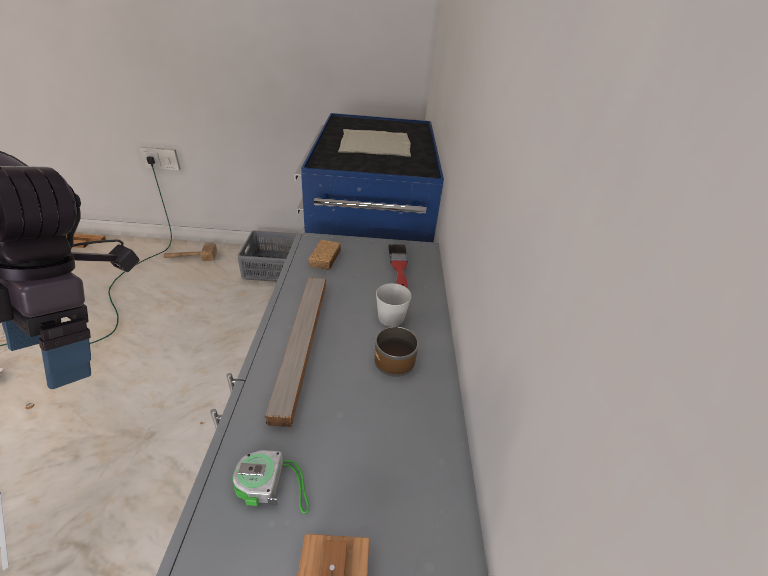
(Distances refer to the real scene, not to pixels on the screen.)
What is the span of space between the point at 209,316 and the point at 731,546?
2.184 m

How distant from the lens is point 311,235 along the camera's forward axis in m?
1.268

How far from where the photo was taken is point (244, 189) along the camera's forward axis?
2429mm

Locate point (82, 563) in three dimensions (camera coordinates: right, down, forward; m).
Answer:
(-0.915, 0.836, 1.203)

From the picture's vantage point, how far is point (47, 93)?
6.983 feet

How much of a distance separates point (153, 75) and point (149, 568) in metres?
2.189

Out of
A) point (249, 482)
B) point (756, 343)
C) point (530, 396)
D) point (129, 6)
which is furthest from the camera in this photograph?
point (129, 6)

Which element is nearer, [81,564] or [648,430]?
[648,430]

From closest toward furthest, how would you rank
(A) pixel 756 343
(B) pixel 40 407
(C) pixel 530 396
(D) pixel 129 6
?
(A) pixel 756 343 → (C) pixel 530 396 → (B) pixel 40 407 → (D) pixel 129 6

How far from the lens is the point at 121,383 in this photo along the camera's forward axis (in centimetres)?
172.2

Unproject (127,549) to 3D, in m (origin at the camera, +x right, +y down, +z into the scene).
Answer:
(-0.802, 0.818, 1.239)

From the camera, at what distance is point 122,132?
224.2cm

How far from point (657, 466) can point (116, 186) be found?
2945mm

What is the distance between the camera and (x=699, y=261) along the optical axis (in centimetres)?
23.6

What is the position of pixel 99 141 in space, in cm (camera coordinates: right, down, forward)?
(-163.5, -84.2, 227.7)

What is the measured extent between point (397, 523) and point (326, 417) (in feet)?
0.732

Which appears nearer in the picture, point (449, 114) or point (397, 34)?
point (449, 114)

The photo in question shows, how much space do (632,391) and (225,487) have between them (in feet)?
1.994

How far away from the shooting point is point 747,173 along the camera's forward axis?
0.209m

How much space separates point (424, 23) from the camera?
1.884 meters

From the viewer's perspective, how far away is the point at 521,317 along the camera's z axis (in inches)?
20.30

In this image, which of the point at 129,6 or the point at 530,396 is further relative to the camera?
the point at 129,6

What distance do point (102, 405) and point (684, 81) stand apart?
202.6cm
